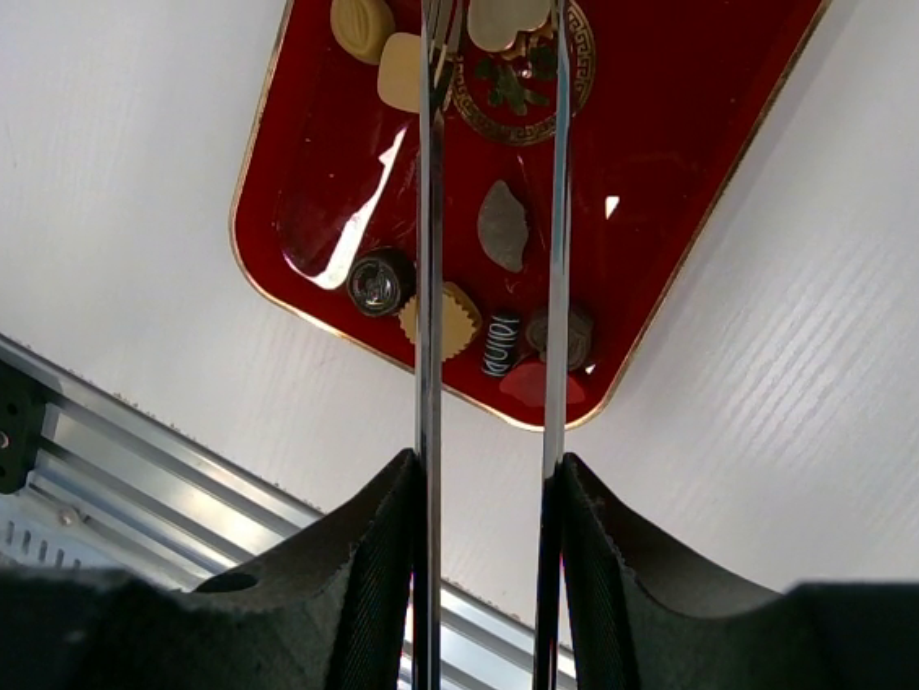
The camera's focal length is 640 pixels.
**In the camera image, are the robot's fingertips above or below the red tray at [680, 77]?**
The robot's fingertips appear below the red tray at [680, 77] in the camera image.

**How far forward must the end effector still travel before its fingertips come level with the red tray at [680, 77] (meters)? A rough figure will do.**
Looks like 0.14 m.

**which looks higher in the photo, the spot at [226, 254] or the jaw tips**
In the photo, the spot at [226, 254] appears higher than the jaw tips.

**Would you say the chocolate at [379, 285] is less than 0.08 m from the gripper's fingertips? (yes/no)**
No.

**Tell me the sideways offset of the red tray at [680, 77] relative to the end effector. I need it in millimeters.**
Roughly 65 mm to the right for the red tray at [680, 77].

